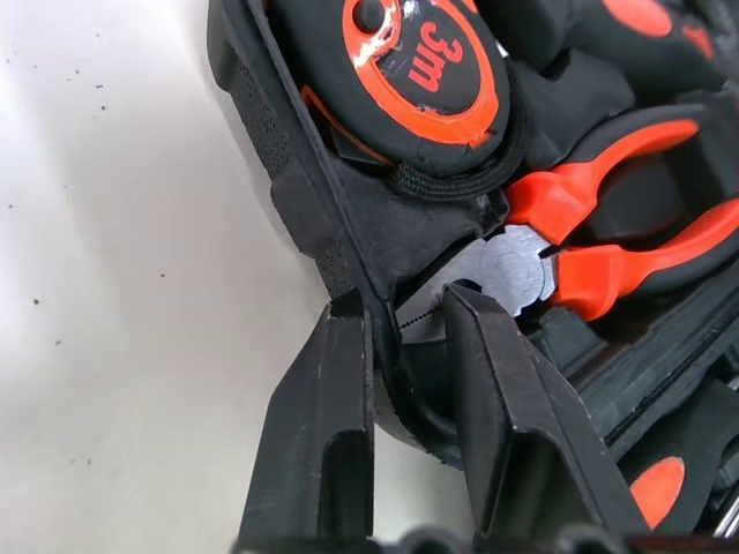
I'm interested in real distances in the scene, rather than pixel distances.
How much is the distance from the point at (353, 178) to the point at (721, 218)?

About 10.9 centimeters.

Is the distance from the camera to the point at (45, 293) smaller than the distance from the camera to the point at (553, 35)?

yes

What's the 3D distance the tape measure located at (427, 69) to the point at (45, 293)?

It comes to 9.6 centimeters.

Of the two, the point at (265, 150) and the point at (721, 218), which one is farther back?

The point at (721, 218), it's more distant.

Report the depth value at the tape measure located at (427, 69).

10.1 centimeters or so.

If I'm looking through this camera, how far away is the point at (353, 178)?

10.0 centimeters or so.

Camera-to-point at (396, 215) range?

10.3 centimeters from the camera.

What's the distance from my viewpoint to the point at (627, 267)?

11.9 centimeters from the camera.

